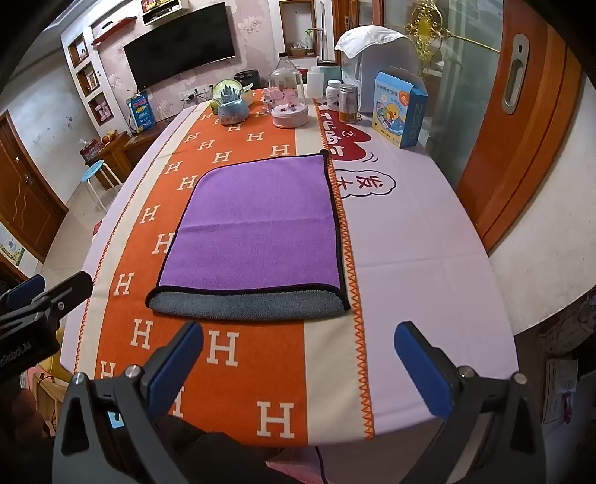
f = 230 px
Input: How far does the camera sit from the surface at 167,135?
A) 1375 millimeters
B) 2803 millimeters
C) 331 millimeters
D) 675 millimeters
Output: D) 675 millimeters
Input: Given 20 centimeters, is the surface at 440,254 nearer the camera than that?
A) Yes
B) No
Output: B) No
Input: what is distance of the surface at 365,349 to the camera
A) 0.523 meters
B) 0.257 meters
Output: B) 0.257 meters
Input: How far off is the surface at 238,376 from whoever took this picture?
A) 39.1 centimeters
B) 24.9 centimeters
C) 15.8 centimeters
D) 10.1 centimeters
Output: B) 24.9 centimeters
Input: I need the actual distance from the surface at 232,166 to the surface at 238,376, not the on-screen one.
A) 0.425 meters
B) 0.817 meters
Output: A) 0.425 meters
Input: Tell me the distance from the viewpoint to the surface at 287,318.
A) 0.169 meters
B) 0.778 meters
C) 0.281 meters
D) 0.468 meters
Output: C) 0.281 meters
